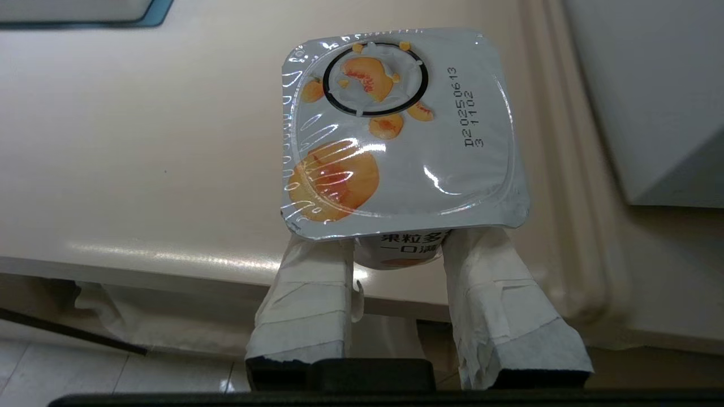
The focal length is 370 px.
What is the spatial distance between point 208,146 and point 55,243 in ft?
0.48

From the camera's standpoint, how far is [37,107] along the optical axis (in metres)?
0.39

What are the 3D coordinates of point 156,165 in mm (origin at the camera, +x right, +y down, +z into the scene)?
(-193, -37, 343)

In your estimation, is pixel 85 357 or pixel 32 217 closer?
pixel 32 217

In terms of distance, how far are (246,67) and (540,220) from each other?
343 mm

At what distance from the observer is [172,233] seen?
30.4cm

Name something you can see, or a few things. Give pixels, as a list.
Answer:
- cup (395, 135)

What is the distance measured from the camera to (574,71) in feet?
1.16

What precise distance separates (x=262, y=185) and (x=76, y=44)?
0.35m

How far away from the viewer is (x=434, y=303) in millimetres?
264

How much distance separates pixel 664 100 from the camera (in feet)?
0.84

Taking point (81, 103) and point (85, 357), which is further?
point (85, 357)

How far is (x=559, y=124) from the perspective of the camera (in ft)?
1.06

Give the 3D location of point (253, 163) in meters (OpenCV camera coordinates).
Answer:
(-0.100, -0.038, 0.339)

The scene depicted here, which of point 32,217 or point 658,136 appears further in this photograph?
point 32,217

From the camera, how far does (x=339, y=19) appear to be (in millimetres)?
454

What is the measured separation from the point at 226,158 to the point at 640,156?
347mm

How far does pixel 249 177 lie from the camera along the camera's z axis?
0.33 meters
